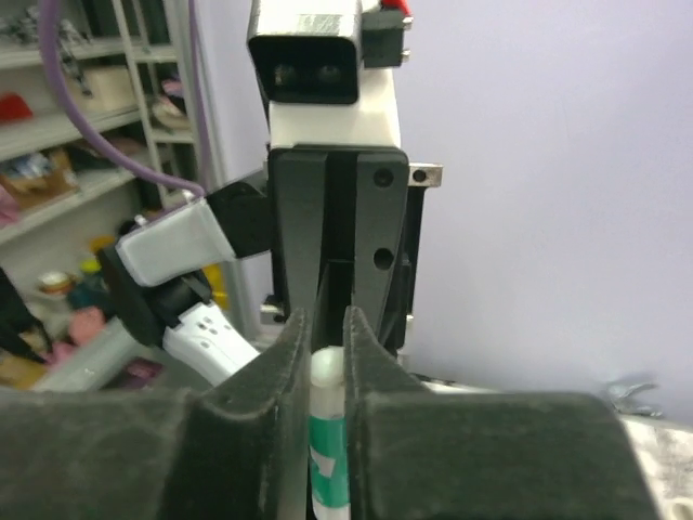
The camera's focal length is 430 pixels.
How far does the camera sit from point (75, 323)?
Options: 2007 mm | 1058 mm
2007 mm
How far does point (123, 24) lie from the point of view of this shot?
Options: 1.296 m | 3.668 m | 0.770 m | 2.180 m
2.180 m
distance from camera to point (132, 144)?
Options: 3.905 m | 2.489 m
2.489 m
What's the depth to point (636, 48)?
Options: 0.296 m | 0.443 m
0.443 m
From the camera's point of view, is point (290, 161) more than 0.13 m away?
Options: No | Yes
Yes
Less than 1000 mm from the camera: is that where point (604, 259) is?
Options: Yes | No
Yes
